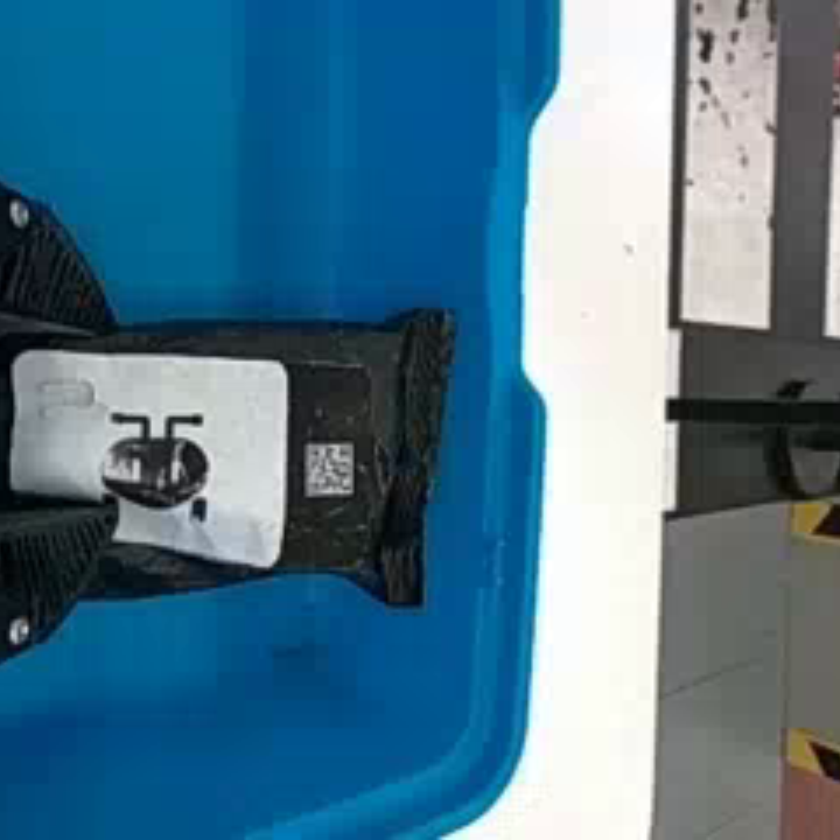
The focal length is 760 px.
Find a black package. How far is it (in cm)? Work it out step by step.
Pixel: (246, 428)
Edges: (196, 327), (196, 586)
Apparent span = 586 - 327 = 259 px
Actual span ≈ 6.5 cm
Depth = focal length × actual span / apparent span = 760 × 6.5 / 259 = 19.1 cm
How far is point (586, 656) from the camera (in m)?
0.356
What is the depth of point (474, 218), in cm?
21.9
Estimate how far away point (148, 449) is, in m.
0.183
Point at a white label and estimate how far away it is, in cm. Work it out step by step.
Pixel: (148, 428)
Edges: (11, 451), (284, 464)
Apparent span = √((284 - 11)² + (464 - 451)²) = 273 px
Actual span ≈ 6.5 cm
Depth = focal length × actual span / apparent span = 760 × 6.5 / 273 = 18.1 cm
